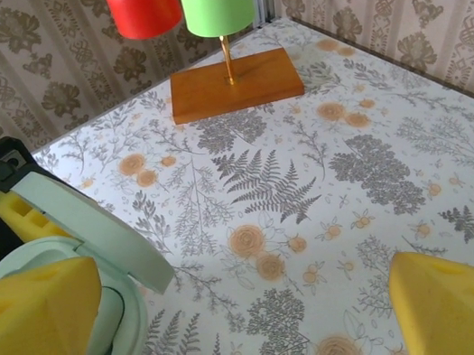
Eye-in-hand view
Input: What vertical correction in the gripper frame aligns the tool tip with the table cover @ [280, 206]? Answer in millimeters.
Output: 186 mm down.
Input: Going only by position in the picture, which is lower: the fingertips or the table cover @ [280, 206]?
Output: The fingertips.
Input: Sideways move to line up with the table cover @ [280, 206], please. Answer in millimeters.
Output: 50 mm to the right.
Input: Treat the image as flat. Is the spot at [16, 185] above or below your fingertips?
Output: Above.
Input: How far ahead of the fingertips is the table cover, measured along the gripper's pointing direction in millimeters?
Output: 285 mm.
